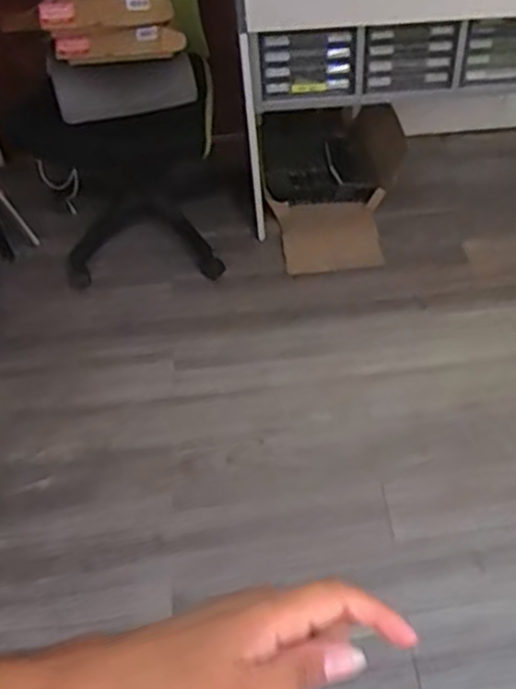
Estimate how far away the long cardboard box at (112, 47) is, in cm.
161.0
